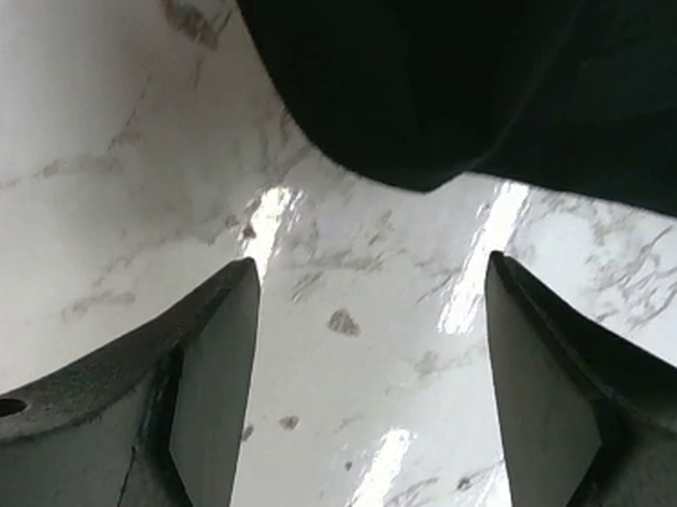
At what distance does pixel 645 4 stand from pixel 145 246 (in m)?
0.13

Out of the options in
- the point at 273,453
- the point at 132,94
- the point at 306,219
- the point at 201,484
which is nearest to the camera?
the point at 201,484

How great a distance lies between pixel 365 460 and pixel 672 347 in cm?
10.9

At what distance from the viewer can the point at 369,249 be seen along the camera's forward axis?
180mm

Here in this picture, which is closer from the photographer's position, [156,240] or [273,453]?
[156,240]

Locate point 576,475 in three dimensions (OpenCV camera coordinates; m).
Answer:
(0.027, 0.025, 0.082)

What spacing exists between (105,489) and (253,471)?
5.50 inches

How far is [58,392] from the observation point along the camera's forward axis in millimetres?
84

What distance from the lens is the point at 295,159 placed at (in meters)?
0.16

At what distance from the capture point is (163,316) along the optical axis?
112 mm

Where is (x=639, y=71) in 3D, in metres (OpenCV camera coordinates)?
(0.077, -0.046, 0.173)

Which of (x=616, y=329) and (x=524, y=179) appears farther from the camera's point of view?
(x=616, y=329)

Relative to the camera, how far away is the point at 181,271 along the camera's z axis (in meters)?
0.17

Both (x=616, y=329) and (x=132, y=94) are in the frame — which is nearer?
(x=132, y=94)

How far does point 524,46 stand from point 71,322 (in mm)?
122

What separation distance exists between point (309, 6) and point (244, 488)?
0.14 m

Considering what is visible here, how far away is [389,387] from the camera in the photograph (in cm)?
20.4

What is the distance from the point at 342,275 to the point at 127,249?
52 millimetres

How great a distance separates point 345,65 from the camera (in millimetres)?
150

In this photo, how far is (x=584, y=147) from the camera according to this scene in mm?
179

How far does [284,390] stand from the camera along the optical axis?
7.64 inches

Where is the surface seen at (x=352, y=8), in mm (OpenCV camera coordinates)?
(3, -51, 144)

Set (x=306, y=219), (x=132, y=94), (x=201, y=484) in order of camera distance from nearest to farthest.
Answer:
(x=201, y=484), (x=132, y=94), (x=306, y=219)
